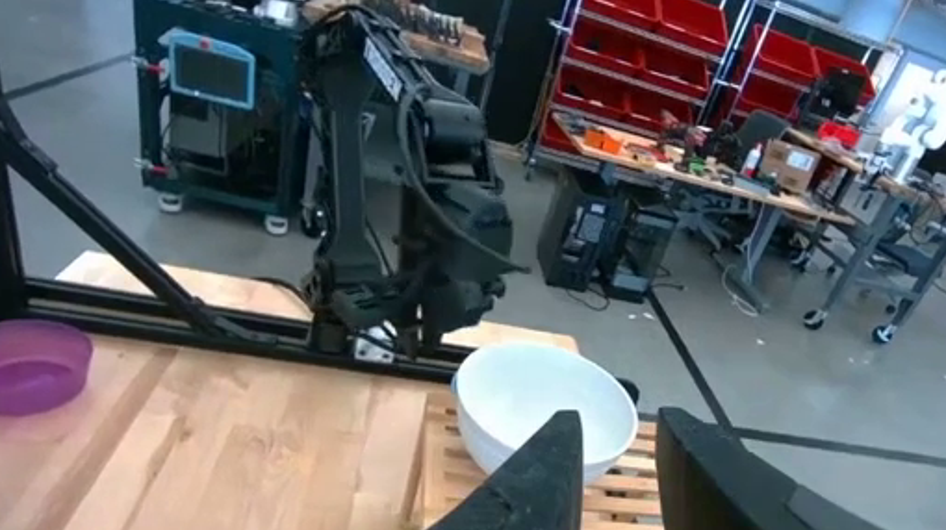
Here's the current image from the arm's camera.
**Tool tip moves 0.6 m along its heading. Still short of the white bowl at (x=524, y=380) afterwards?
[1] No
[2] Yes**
1

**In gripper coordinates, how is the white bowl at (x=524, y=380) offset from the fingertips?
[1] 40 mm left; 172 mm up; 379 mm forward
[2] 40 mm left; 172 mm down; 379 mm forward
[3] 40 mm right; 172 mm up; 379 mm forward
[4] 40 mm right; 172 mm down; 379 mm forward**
2

